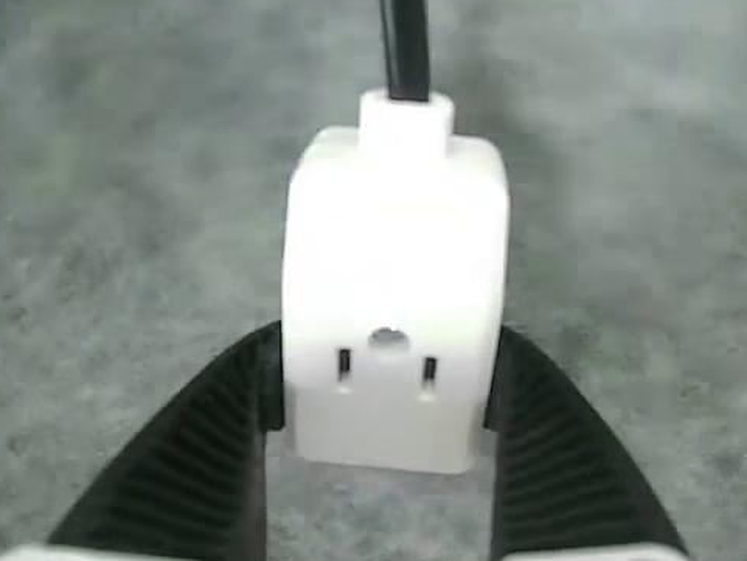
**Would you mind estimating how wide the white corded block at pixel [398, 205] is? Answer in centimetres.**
3.1 centimetres

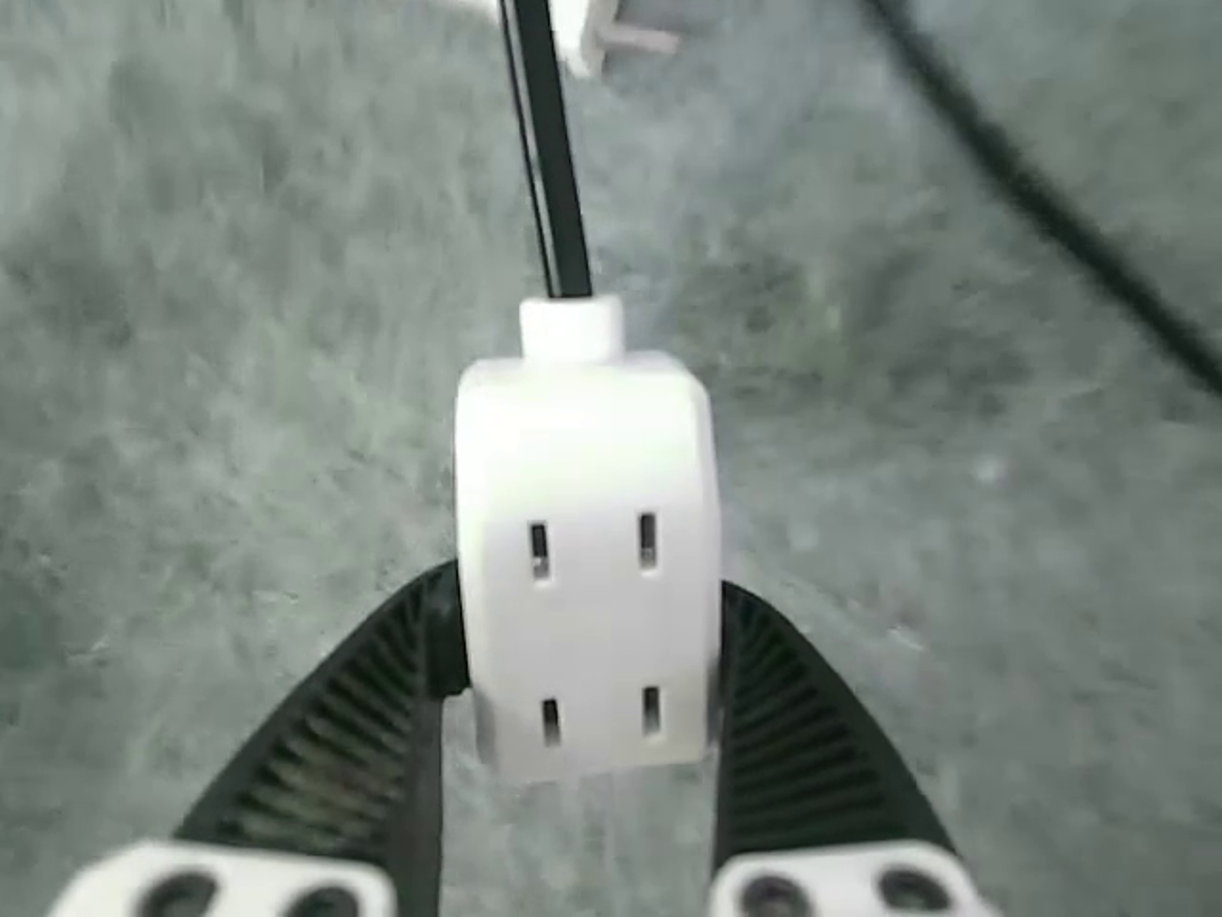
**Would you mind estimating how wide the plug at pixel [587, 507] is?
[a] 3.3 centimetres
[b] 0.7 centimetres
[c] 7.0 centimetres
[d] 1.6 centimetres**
[a]

